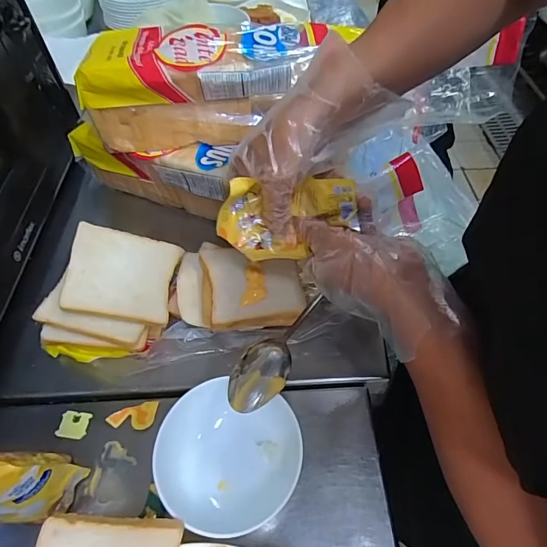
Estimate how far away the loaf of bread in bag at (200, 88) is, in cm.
44.1
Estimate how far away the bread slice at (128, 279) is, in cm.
37.2
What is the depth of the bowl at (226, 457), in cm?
30.8
